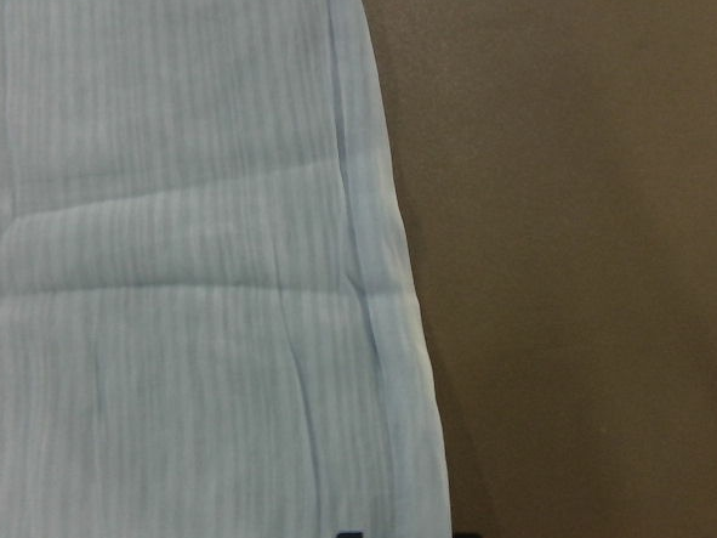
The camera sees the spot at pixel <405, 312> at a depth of 166 mm.
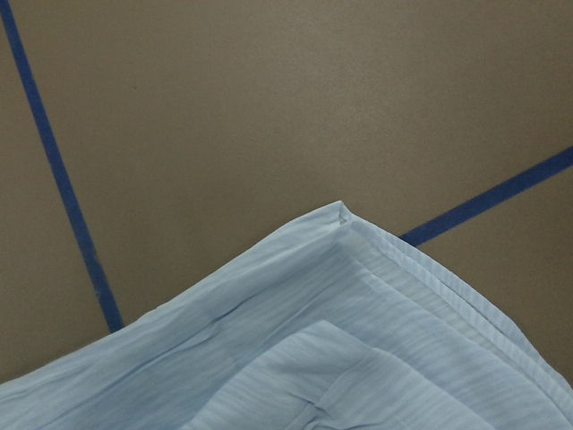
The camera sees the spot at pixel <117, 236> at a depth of 274 mm.
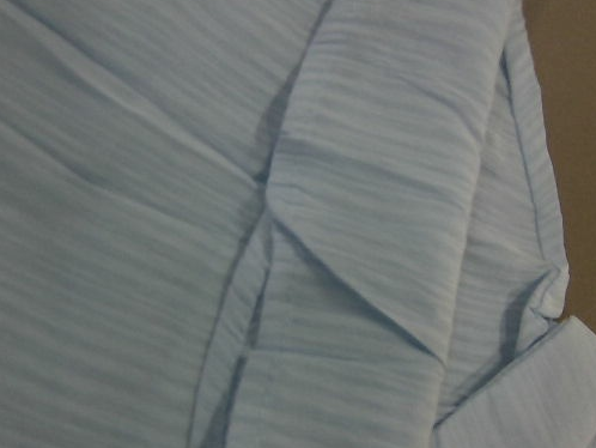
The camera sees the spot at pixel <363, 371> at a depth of 158 mm.
